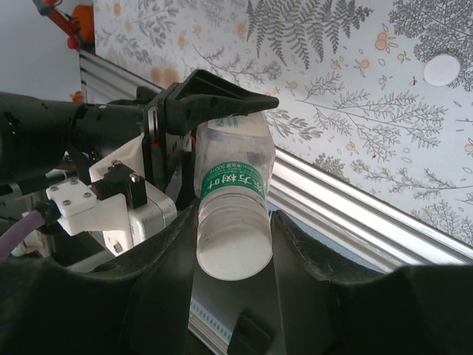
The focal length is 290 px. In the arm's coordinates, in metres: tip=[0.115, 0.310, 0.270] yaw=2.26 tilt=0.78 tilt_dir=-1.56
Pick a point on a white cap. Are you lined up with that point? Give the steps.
White cap: pixel (233, 259)
Spot straight below the gripper: (234, 213)
Gap right in the image ≈ 0.009 m
Gap up in the image ≈ -0.018 m
Image right, in the arm's axes = (cos(yaw), sin(yaw)) = (cos(2.26), sin(2.26)) = (-0.636, 0.772)
Image up, in the arm's axes = (-sin(yaw), cos(yaw)) = (-0.772, -0.636)
Move = gap right * image right + gap up * image up = 0.009 * (-0.636, 0.772) + (-0.018) * (-0.772, -0.636) = (0.008, 0.018) m
Target = tip + move = (0.115, 0.310) + (0.008, 0.018) = (0.123, 0.328) m
Distance to move = sqrt(0.008^2 + 0.018^2) = 0.01970 m
Lined up (within 0.02 m)? 0.01970 < 0.02, so yes
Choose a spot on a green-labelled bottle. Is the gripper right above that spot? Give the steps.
Green-labelled bottle: pixel (233, 185)
Spot straight below the gripper: (234, 213)
Gap right in the image ≈ -0.011 m
Gap up in the image ≈ 0.007 m
Image right, in the arm's axes = (cos(yaw), sin(yaw)) = (cos(2.26), sin(2.26)) = (-0.636, 0.772)
Image up, in the arm's axes = (-sin(yaw), cos(yaw)) = (-0.772, -0.636)
Move = gap right * image right + gap up * image up = -0.011 * (-0.636, 0.772) + 0.007 * (-0.772, -0.636) = (0.002, -0.013) m
Target = tip + move = (0.115, 0.310) + (0.002, -0.013) = (0.117, 0.297) m
Distance to move = sqrt(0.002^2 + (-0.013)^2) = 0.013 m
Lined up (within 0.02 m)? 0.013 < 0.02, so yes
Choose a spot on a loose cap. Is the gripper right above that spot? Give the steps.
Loose cap: pixel (442, 69)
Spot straight below the gripper: (234, 213)
Gap right in the image ≈ 0.055 m
Gap up in the image ≈ 0.060 m
Image right, in the arm's axes = (cos(yaw), sin(yaw)) = (cos(2.26), sin(2.26)) = (-0.636, 0.772)
Image up, in the arm's axes = (-sin(yaw), cos(yaw)) = (-0.772, -0.636)
Move = gap right * image right + gap up * image up = 0.055 * (-0.636, 0.772) + 0.060 * (-0.772, -0.636) = (-0.081, 0.004) m
Target = tip + move = (0.115, 0.310) + (-0.081, 0.004) = (0.034, 0.314) m
Distance to move = sqrt((-0.081)^2 + 0.004^2) = 0.081 m
Lined up (within 0.02 m)? 0.081 >= 0.02, so no
